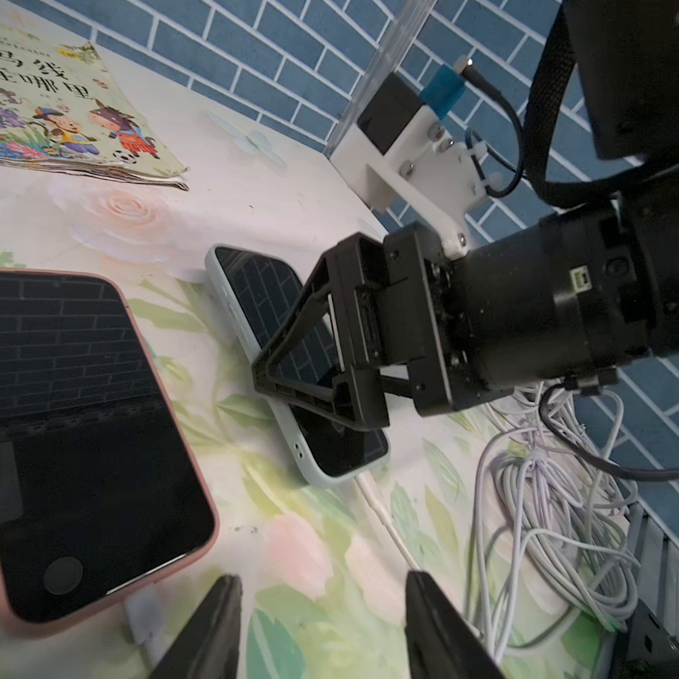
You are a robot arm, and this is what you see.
What is the projected distance from the fingertips to the pink-cased phone along the approach direction?

0.005 metres.

With respect to the gripper, is the pink-cased phone located on the left or on the right?

Left.

